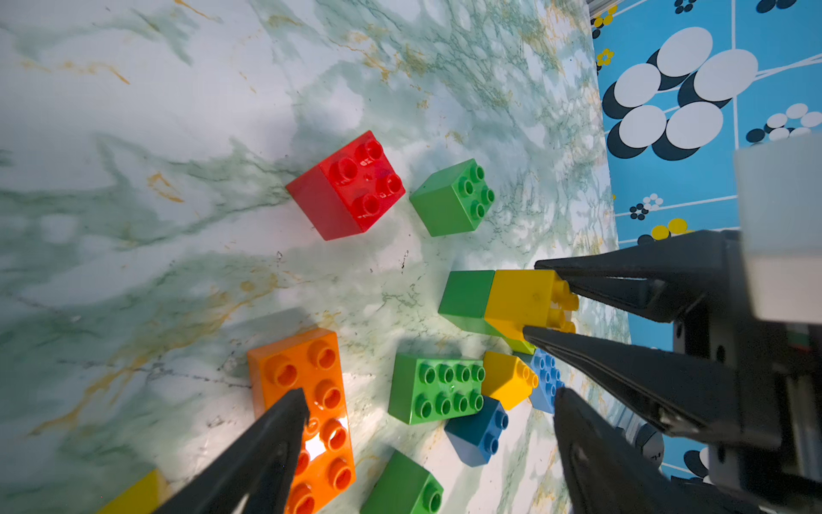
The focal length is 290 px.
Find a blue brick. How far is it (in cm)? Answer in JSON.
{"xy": [475, 431], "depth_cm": 18.6}
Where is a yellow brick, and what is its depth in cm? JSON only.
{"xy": [509, 384], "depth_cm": 21.1}
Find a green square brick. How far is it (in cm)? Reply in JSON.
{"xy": [406, 491], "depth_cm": 14.7}
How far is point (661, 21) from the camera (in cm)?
54.5
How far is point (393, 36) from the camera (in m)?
0.196
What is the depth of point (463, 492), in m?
0.205
